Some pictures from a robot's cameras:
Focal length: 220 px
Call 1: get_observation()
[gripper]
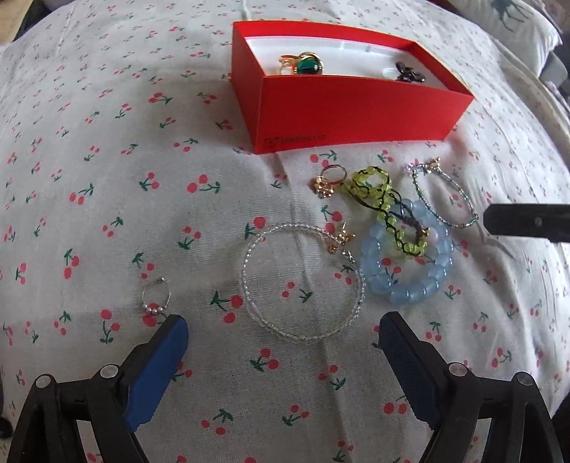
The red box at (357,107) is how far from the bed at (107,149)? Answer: 16.5cm
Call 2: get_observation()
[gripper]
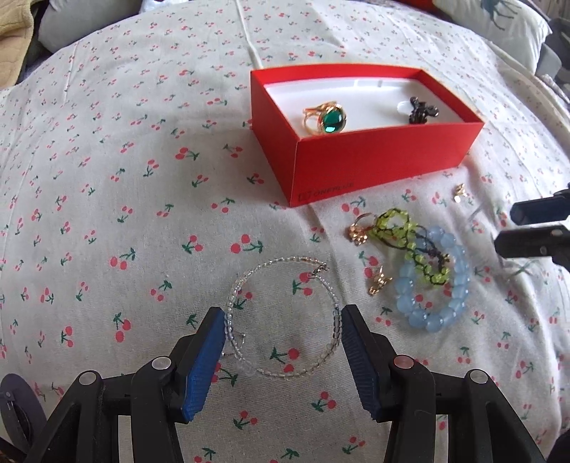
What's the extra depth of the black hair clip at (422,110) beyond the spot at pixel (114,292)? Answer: 3.4cm
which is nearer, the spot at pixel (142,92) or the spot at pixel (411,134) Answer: The spot at pixel (411,134)
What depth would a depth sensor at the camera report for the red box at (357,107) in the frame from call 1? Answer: 14.2cm
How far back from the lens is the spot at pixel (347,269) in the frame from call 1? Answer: 13.6cm
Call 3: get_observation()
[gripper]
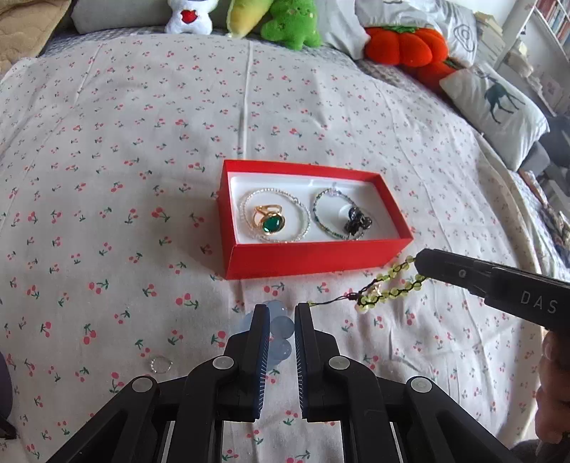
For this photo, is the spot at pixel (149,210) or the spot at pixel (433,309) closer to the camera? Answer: The spot at pixel (149,210)
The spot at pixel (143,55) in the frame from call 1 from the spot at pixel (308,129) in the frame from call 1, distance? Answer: 20.4cm
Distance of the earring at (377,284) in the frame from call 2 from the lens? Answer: 15.0cm
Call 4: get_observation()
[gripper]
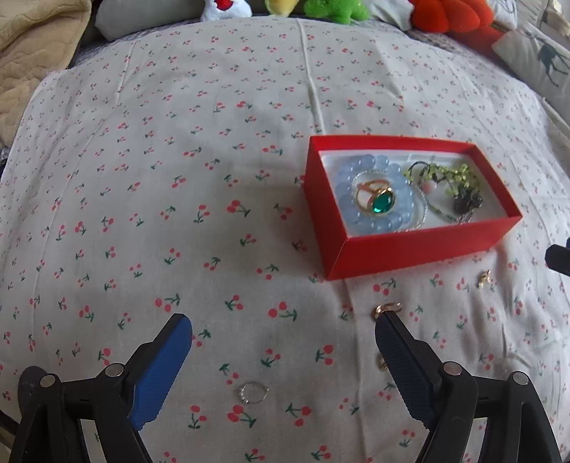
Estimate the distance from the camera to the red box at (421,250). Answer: 16.8cm
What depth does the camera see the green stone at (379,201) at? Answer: 16.7cm
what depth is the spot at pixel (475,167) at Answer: 20.6cm
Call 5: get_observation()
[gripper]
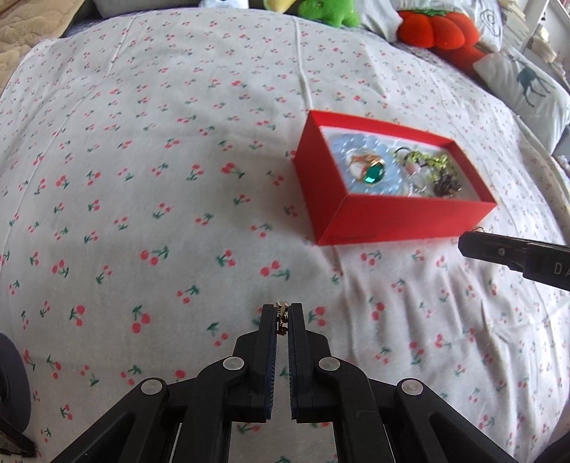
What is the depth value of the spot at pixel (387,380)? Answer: 14.6cm
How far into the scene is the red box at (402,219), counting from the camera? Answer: 18.0cm
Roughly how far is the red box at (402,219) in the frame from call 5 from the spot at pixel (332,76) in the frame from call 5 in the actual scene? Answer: 28.3cm
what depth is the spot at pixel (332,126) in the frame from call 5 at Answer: 20.7cm
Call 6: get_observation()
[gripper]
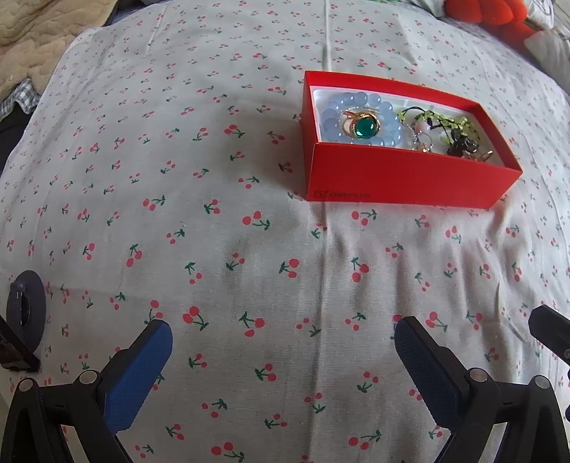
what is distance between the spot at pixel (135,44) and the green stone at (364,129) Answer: 46.8cm
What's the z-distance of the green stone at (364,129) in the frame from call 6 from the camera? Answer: 16.3cm
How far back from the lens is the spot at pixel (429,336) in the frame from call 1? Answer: 12.0cm
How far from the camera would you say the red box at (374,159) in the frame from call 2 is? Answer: 15.8cm
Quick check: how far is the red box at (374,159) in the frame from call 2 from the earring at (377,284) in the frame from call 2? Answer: 7.9cm
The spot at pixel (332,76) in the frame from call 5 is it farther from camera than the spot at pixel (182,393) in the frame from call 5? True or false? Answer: True
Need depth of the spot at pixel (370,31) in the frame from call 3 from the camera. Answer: 67.1cm
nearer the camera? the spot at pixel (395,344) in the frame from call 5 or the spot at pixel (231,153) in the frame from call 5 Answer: The spot at pixel (395,344) in the frame from call 5
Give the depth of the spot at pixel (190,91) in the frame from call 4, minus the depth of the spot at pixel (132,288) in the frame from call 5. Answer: 14.9cm
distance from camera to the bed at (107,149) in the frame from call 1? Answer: 13.9cm
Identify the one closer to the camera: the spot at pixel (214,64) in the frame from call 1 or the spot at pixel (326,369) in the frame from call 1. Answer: The spot at pixel (326,369) in the frame from call 1
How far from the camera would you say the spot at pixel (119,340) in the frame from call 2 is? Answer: 12.4cm
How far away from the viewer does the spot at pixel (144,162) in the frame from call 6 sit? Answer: 20.0cm
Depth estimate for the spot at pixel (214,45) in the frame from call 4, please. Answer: 32.7cm
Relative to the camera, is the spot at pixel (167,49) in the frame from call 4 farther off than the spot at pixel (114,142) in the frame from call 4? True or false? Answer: True
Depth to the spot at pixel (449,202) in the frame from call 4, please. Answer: 18.7cm
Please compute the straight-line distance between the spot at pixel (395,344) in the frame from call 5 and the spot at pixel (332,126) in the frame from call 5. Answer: 18.0cm
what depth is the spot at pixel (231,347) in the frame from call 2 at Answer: 12.9cm
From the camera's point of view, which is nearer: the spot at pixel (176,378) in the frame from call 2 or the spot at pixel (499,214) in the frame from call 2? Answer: The spot at pixel (176,378) in the frame from call 2
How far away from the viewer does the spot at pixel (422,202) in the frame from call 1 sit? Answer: 16.4cm
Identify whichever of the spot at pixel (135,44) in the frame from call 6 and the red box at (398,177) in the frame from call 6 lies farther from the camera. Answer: The spot at pixel (135,44) in the frame from call 6
